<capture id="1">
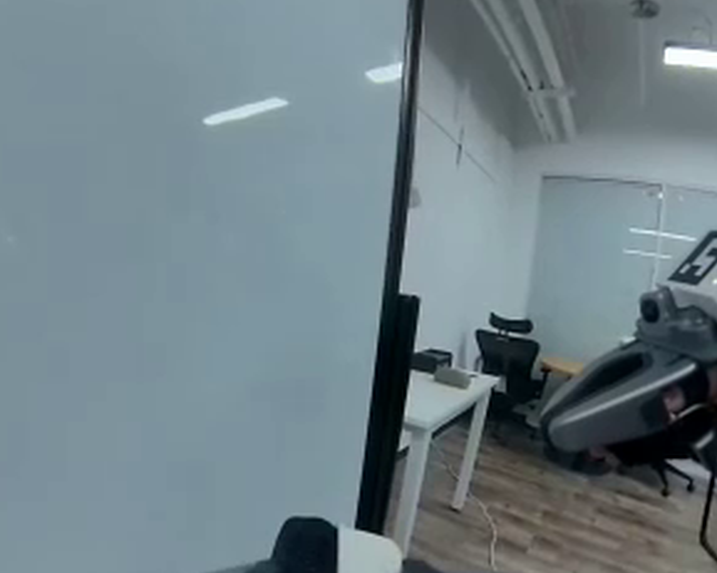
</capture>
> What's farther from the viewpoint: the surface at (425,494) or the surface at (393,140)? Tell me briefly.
The surface at (425,494), by depth.
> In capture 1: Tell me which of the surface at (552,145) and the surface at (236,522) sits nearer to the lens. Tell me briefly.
Pretty sure it's the surface at (236,522).
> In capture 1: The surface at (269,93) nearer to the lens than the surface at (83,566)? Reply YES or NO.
NO.
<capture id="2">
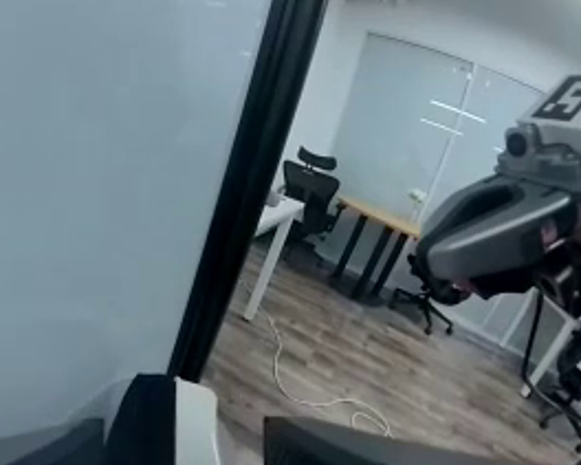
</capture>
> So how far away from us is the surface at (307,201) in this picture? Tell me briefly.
It's roughly 295.3 cm from the lens.
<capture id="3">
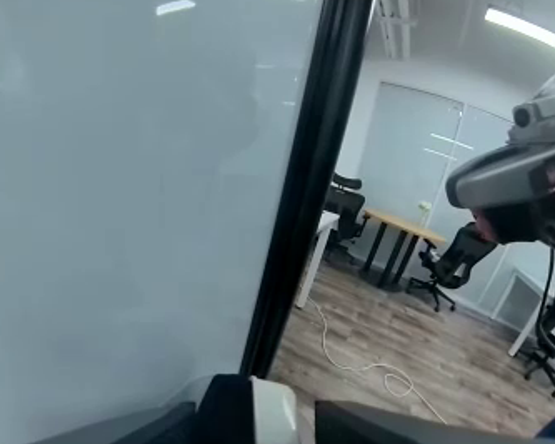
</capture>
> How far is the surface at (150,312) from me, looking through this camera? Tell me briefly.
Roughly 6.6 cm.
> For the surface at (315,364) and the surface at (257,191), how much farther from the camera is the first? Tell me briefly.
Close to 126.4 cm.
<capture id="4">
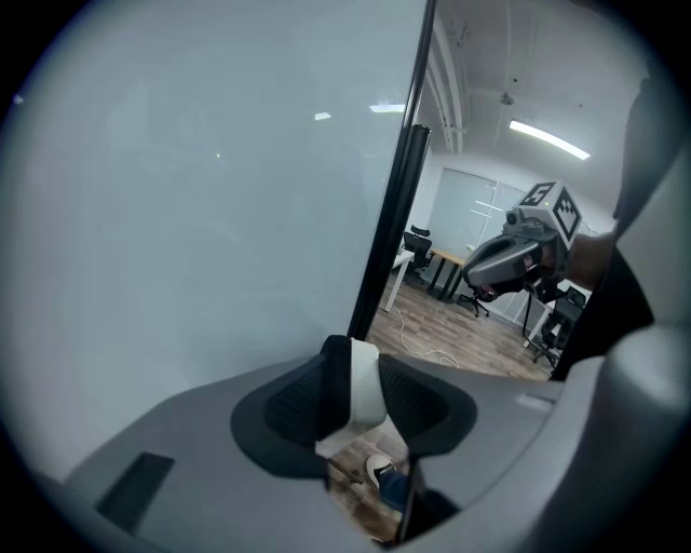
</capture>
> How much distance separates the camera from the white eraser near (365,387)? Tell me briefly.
About 9.0 cm.
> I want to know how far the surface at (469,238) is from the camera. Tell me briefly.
258.3 cm.
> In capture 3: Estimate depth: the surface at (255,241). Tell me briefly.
The depth is 12.3 cm.
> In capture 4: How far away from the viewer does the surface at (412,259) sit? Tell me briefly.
Around 274.5 cm.
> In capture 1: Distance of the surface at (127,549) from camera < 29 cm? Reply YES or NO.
YES.
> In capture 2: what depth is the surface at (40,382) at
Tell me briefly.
8.4 cm or so.
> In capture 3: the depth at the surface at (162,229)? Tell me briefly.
Maybe 6.4 cm.
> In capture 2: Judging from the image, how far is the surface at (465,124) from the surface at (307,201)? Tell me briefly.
Close to 172.3 cm.
